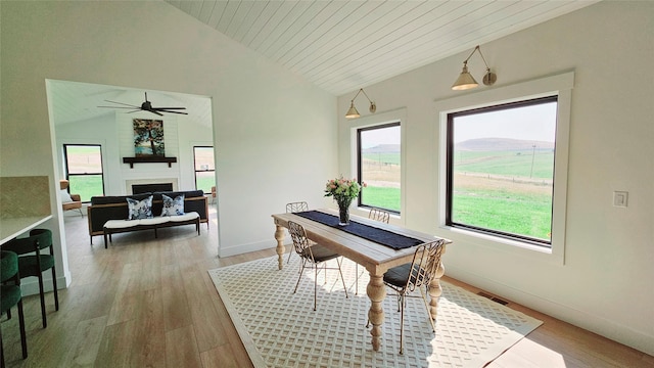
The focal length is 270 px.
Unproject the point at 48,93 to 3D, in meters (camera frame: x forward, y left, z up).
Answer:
(2.85, 2.96, 0.96)

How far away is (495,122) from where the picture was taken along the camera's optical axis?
2814 mm

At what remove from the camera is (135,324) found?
2.30 metres

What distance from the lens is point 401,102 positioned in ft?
11.6

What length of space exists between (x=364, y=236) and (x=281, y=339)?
1.05 meters

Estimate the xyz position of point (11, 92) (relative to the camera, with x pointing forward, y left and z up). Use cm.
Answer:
(269, 316, 92)

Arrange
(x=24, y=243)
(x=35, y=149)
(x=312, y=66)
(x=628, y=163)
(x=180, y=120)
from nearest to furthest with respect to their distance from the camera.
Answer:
(x=628, y=163), (x=24, y=243), (x=35, y=149), (x=312, y=66), (x=180, y=120)

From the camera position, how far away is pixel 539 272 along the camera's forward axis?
2.41 metres

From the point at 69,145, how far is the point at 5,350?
7.23 metres

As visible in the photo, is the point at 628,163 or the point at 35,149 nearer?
the point at 628,163

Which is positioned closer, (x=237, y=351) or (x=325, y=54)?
(x=237, y=351)

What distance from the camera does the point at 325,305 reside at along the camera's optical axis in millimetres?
2572

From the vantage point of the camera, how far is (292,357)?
6.23ft

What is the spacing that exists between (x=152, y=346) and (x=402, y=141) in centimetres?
330

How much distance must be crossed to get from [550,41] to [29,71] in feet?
16.1

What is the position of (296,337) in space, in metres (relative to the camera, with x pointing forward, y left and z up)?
(2.10, 0.24, -1.20)

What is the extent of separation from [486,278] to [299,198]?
2.85 metres

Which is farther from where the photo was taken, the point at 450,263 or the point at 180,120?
the point at 180,120

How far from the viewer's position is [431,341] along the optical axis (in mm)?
2033

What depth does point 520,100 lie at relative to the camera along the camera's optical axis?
251 centimetres

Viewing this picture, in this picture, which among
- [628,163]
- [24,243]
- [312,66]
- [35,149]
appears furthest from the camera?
[312,66]

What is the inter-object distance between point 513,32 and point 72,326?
4610 mm

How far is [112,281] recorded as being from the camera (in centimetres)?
315
